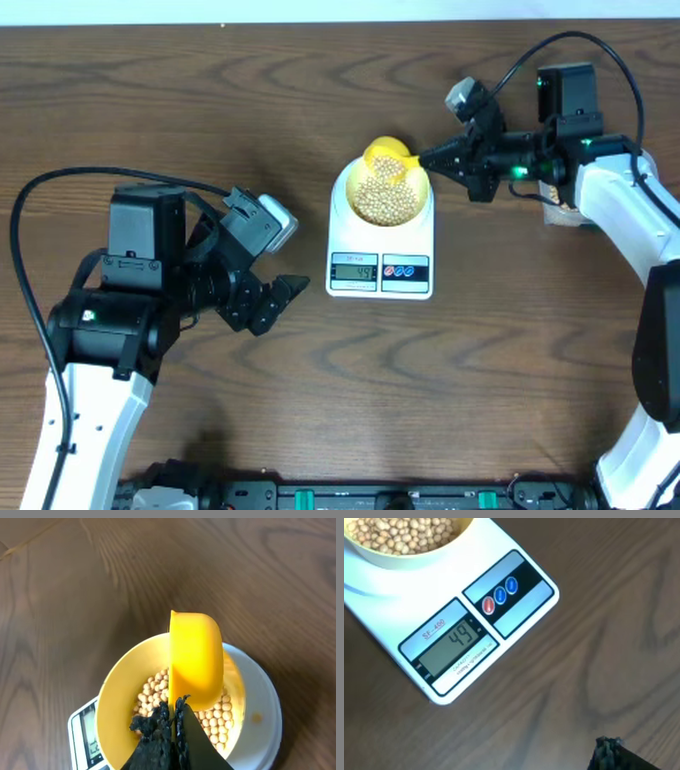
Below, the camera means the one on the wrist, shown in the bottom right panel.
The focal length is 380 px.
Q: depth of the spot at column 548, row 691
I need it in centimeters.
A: 33.9 centimeters or so.
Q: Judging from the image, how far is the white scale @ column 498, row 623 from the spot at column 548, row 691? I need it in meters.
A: Straight line: 0.073 meters.
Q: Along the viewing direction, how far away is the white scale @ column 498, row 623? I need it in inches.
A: 12.8 inches, roughly.
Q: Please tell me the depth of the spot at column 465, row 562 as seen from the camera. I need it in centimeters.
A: Somewhere near 32.8 centimeters.
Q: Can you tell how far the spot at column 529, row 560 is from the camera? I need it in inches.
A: Estimated at 13.8 inches.
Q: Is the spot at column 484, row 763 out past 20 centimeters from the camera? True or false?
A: true
